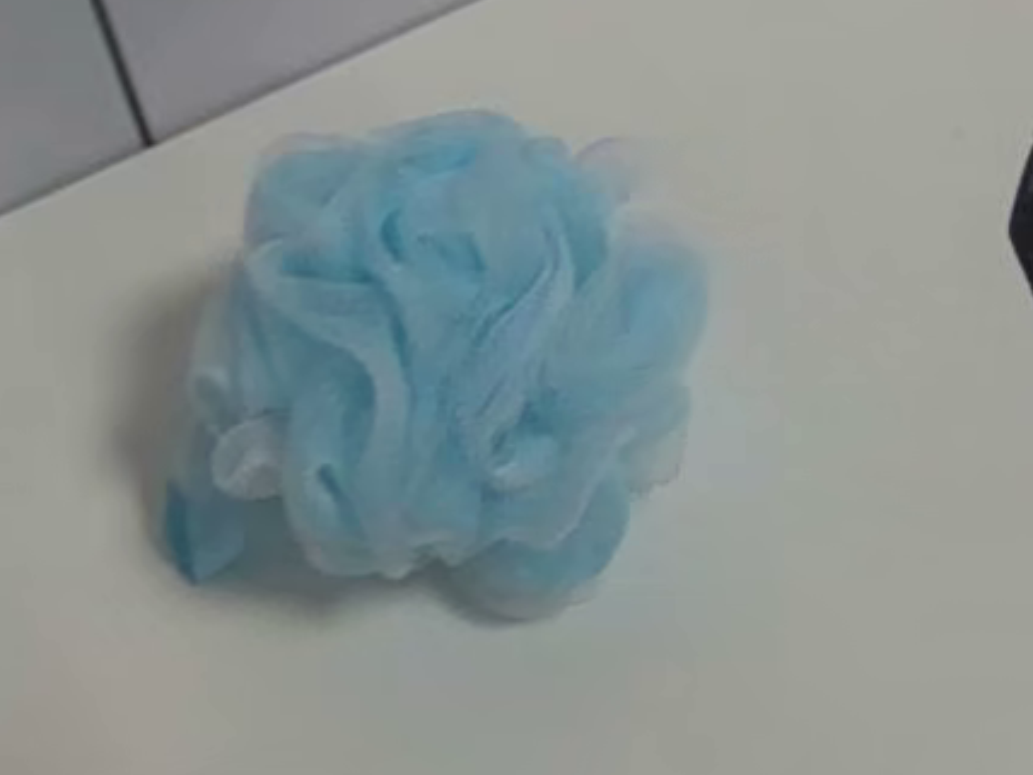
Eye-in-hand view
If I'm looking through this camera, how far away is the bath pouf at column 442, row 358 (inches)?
15.3
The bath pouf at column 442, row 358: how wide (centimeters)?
13.3
